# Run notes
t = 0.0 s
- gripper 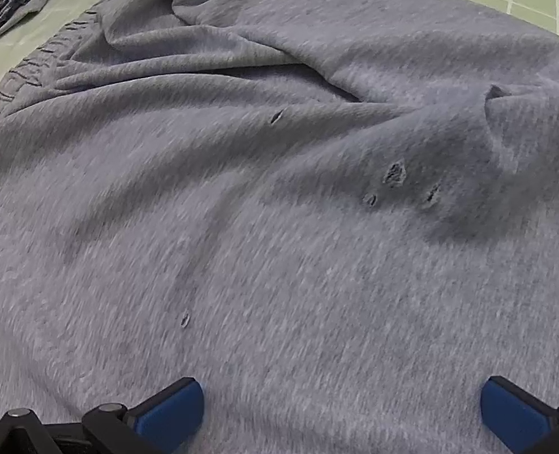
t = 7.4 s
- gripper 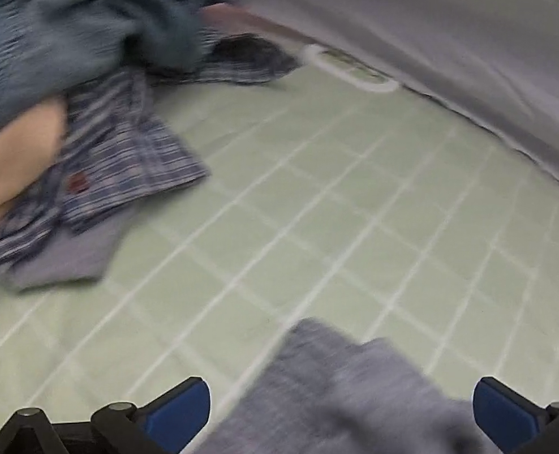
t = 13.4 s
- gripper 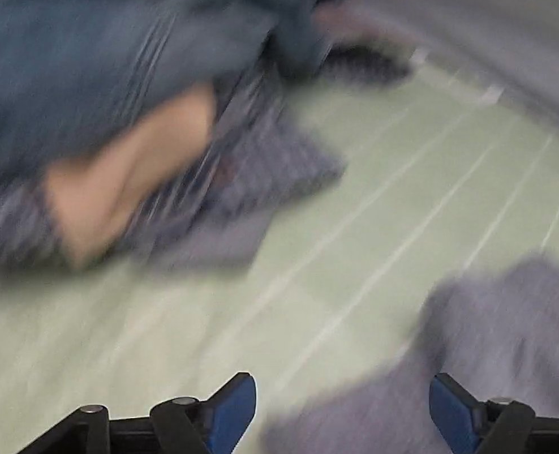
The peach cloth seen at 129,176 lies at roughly 218 mm from the camera.
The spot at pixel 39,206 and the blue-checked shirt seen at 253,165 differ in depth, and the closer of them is the spot at pixel 39,206.
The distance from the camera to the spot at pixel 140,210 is 234 mm.
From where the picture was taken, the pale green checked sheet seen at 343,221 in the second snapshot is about 265 mm away.
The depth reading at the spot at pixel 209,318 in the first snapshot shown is 153 mm.
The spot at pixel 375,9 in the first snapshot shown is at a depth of 229 mm.
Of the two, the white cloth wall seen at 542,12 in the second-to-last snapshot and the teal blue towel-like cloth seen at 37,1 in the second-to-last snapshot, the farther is the white cloth wall.
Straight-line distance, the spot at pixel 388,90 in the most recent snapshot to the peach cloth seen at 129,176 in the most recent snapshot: 242 mm.
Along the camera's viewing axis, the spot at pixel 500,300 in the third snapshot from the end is 140 mm out.
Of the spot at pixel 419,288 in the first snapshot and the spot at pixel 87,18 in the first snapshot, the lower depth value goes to the spot at pixel 419,288 in the first snapshot.
